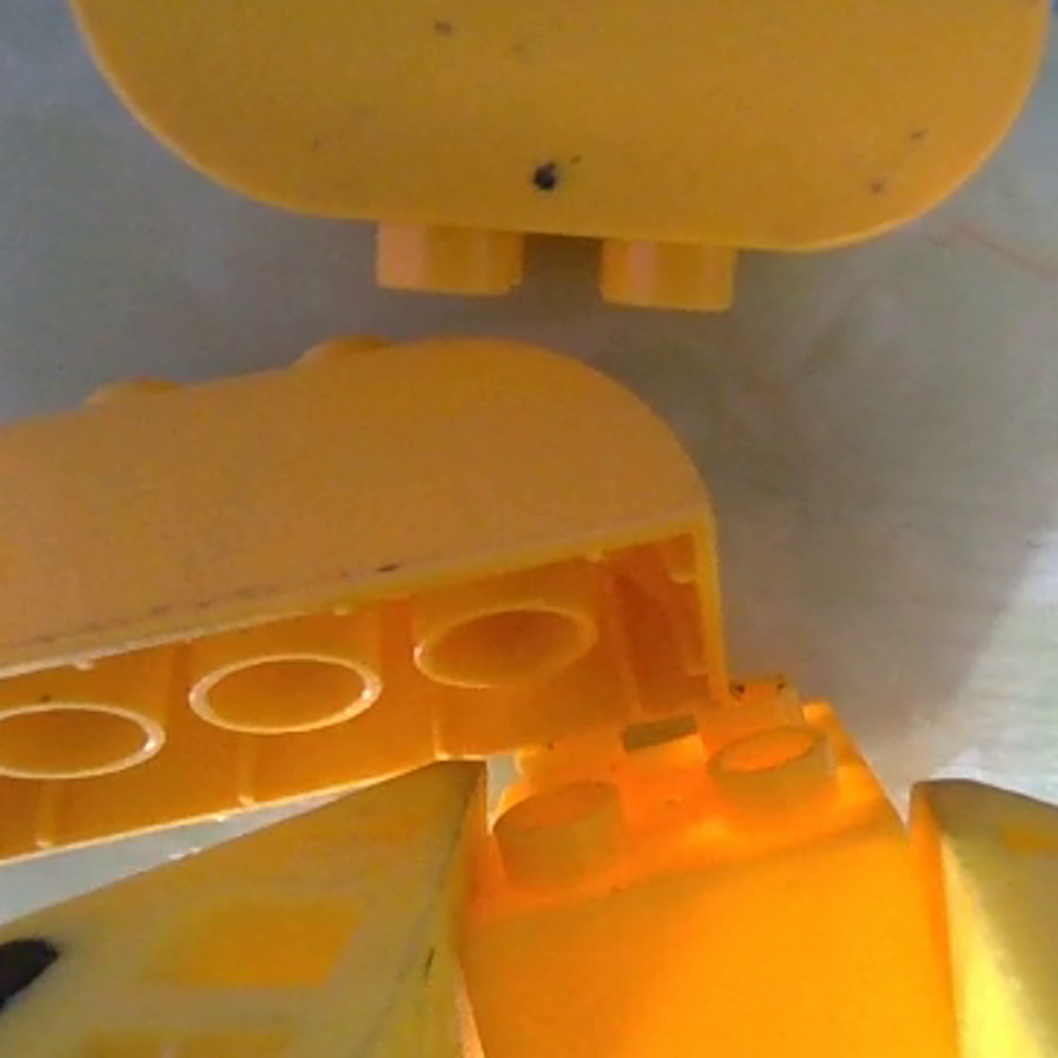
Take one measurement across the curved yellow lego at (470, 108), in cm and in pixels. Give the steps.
Real size: about 5.6 cm
Opposite edges: (105, 72), (984, 159)
Apparent size = sqrt((984 - 105)^2 + (159 - 72)^2) = 883 px
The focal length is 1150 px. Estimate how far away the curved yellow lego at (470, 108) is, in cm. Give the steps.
Distance from the camera = focal length * real size / apparent size = 1150 * 5.6 / 883 = 7.3 cm
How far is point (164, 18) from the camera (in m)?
0.069
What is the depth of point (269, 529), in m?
0.072
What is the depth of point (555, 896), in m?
0.075
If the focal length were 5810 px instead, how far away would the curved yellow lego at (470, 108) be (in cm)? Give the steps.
Distance from the camera = focal length * real size / apparent size = 5810 * 5.6 / 883 = 36.8 cm
